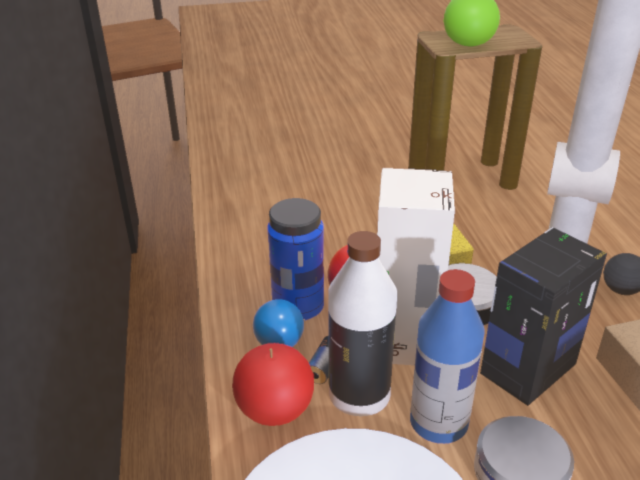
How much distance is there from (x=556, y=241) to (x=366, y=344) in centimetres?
21.6

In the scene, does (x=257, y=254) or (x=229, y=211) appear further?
(x=229, y=211)

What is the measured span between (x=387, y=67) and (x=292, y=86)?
21.3cm

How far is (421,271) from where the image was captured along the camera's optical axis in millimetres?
696

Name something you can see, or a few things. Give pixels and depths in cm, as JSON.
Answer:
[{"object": "bottle", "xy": [447, 361], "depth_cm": 62.3}, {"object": "box", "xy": [540, 313], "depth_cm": 65.9}]

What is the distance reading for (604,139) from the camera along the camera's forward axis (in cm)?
75.2

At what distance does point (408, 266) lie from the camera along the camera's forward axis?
0.695m

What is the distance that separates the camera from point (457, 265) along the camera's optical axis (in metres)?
0.859

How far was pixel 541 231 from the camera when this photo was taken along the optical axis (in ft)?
3.203

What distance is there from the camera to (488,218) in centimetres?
100.4

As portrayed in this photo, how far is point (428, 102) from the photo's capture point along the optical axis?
103.5cm

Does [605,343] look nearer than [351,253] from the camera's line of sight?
No

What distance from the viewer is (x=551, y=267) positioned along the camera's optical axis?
26.19 inches

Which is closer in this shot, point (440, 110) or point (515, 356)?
point (515, 356)

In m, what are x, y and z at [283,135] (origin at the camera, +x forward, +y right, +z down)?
(1.217, -0.063, -0.179)

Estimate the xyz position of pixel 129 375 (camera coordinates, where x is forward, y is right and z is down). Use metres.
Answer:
(1.701, -0.456, 0.325)

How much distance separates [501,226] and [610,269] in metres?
0.177

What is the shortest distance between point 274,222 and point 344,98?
0.637 m
